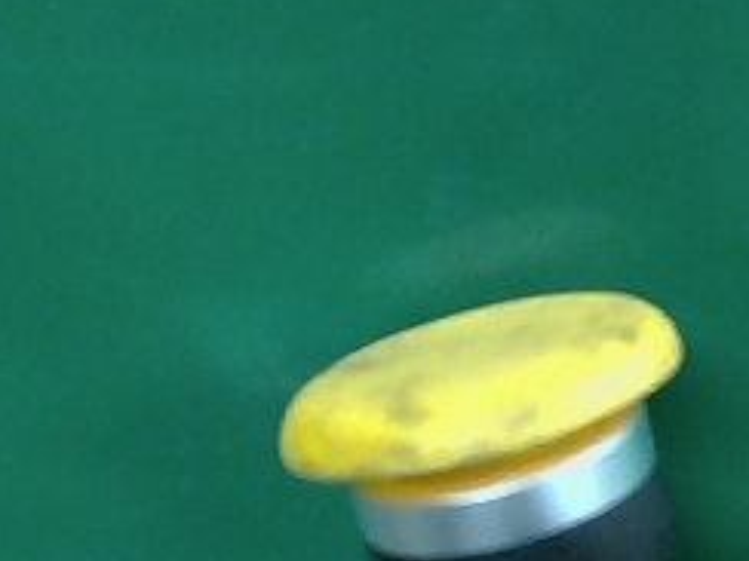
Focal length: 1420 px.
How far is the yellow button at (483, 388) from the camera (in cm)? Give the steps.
Actual size ~ 4.1 cm
Endpoints: (283, 433), (679, 345)
Size in pixels = sqrt((679 - 283)**2 + (433 - 345)**2) = 406 px
Depth = focal length * actual size / size in pixels = 1420 * 4.1 / 406 = 14.3 cm
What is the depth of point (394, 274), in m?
0.153
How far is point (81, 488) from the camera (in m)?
0.159
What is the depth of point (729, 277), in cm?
15.3
